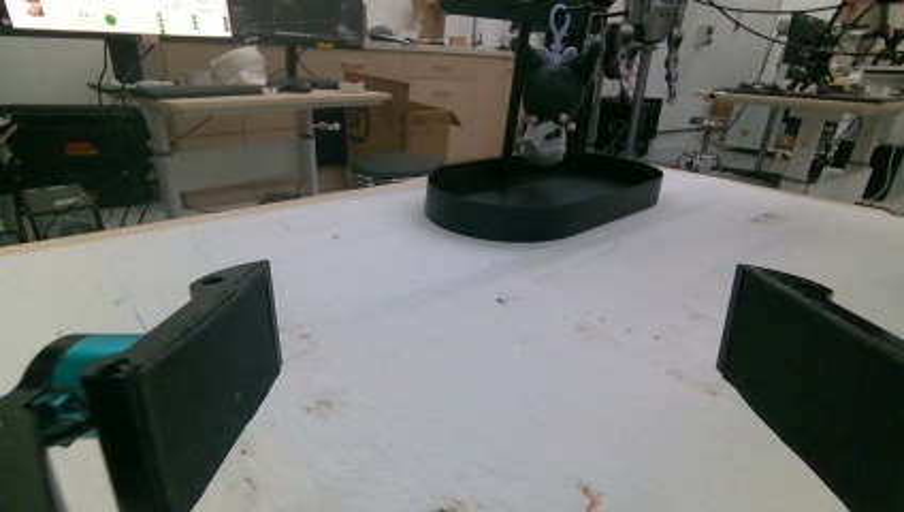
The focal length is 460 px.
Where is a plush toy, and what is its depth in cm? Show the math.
Position in the image: (559, 73)
Edges: (555, 164), (564, 51)
Span in the image = sqrt((564 - 555)**2 + (164 - 51)**2) = 113 px
True span ~ 11.5 cm
Distance from the camera = focal length * true span / span in the image = 460 * 11.5 / 113 = 46.8 cm
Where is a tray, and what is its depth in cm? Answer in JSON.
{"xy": [472, 208], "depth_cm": 37.0}
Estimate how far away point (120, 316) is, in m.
0.249
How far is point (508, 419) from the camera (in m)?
0.190
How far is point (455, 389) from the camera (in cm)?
20.5
